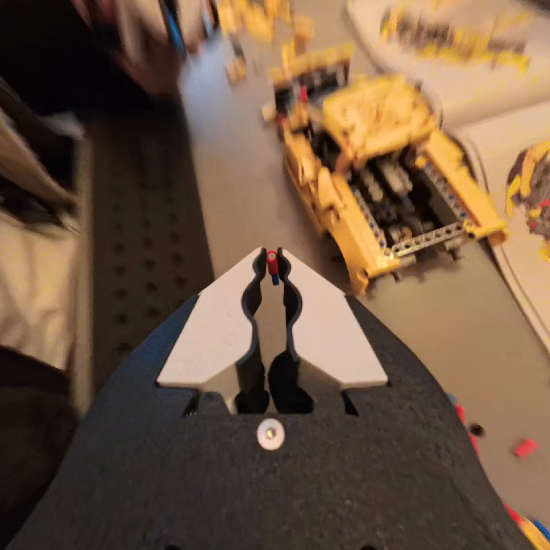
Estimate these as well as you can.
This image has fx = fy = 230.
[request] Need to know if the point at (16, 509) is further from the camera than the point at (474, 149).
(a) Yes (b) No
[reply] b
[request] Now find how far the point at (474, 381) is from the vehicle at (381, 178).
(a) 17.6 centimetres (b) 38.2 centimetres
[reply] a
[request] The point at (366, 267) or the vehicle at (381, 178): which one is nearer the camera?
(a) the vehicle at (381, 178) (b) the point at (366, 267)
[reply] b
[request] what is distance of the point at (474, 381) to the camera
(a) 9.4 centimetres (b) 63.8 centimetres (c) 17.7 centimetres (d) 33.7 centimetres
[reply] c
